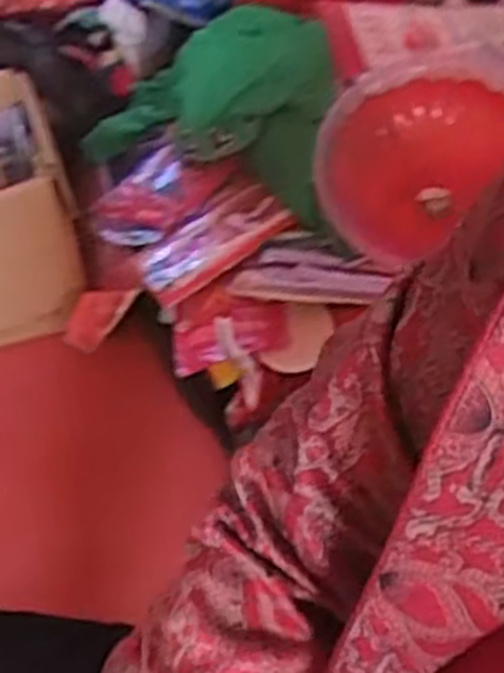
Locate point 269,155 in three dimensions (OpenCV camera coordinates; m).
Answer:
(0.018, -0.192, 1.048)

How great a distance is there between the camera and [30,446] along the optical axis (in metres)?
1.042

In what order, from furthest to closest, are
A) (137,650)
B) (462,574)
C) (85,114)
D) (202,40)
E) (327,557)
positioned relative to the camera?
(85,114) > (202,40) > (137,650) > (327,557) > (462,574)

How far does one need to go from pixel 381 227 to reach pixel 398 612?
29.23 inches

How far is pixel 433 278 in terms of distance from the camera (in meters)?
0.275

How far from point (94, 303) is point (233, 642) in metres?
0.747

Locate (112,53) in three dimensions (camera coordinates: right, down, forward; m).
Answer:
(-0.187, -0.374, 1.311)

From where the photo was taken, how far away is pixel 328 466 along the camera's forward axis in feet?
1.000

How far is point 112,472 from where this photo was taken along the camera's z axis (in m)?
1.045

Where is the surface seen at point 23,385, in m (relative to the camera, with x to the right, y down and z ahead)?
(-0.259, 0.057, 1.062)

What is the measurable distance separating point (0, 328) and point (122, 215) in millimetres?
189

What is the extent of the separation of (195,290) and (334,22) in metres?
0.364

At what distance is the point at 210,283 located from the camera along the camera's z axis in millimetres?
994

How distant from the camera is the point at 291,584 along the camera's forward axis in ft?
1.095

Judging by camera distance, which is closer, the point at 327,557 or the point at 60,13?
the point at 327,557

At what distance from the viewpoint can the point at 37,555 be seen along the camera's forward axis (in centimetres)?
101.3

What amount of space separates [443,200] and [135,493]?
1.486 feet

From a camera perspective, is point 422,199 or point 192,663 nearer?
point 192,663

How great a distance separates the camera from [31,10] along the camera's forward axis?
1.425 meters

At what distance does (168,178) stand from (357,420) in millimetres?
844

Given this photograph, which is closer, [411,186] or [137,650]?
[137,650]

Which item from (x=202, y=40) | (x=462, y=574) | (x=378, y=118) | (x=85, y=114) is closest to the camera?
(x=462, y=574)

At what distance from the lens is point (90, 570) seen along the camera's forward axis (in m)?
1.009
